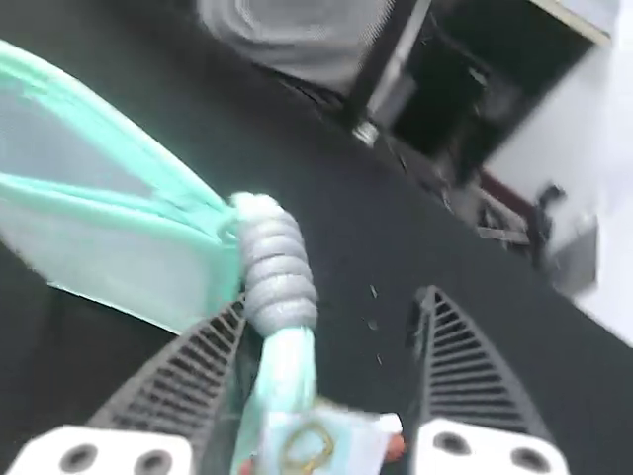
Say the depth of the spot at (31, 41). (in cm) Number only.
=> 41.2
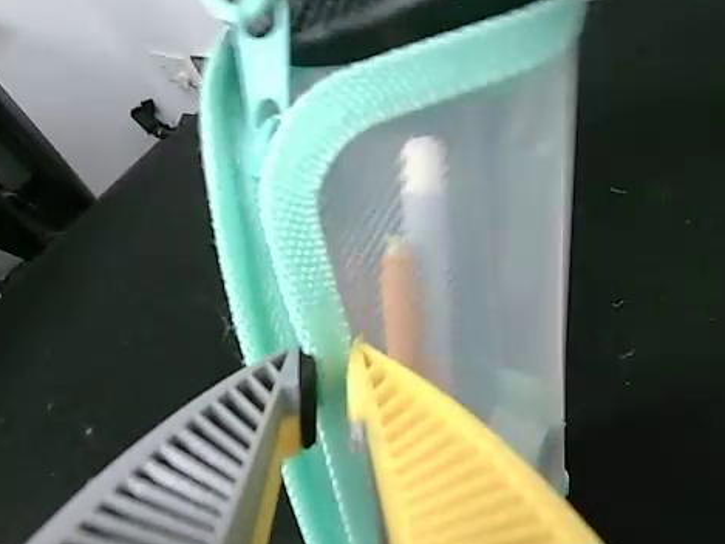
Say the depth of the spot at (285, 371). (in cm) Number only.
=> 13.6
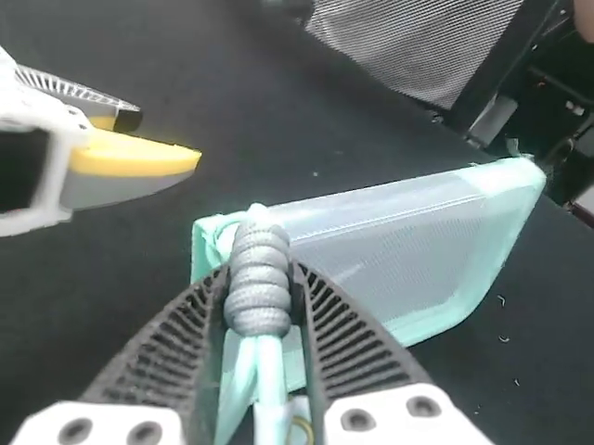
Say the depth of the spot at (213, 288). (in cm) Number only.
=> 11.6
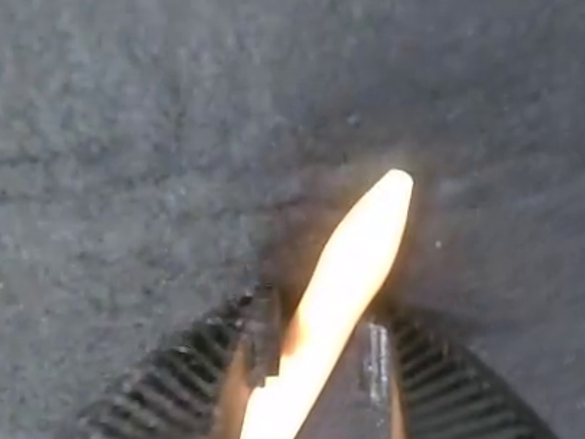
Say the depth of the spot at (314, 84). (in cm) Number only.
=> 10.3
